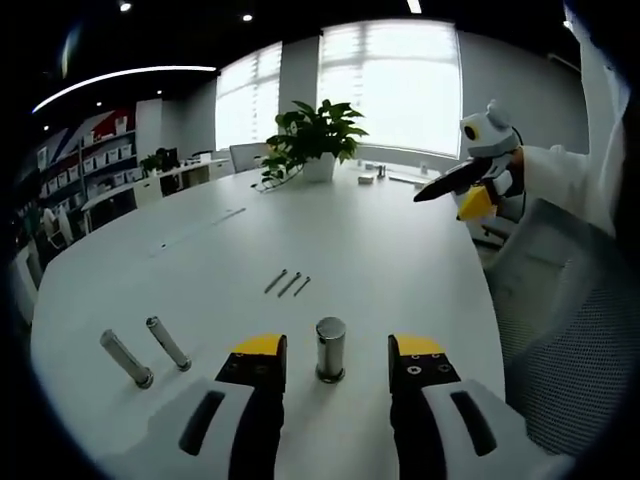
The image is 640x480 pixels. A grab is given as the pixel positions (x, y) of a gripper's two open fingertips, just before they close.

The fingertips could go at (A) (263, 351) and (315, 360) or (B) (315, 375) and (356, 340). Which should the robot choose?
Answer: B

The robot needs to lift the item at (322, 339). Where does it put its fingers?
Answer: [[303, 350], [357, 352]]

